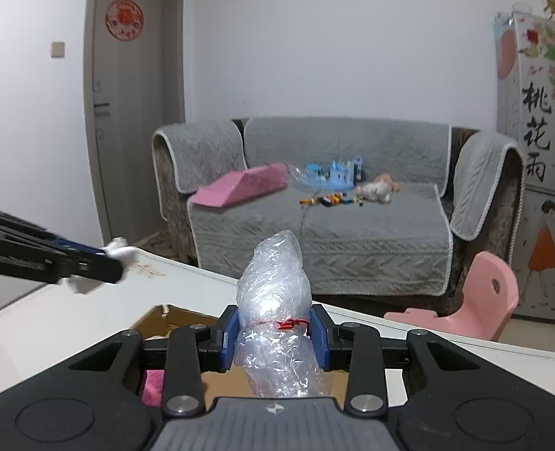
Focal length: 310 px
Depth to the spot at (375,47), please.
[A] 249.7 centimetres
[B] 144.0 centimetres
B
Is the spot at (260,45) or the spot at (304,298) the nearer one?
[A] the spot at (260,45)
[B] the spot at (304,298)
B
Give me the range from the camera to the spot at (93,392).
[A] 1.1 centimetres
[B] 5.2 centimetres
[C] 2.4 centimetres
B
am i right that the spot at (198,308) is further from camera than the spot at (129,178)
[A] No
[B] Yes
A
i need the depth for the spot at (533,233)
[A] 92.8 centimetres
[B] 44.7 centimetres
A
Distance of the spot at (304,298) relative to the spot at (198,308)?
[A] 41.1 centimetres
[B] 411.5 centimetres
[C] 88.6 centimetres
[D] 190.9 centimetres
A
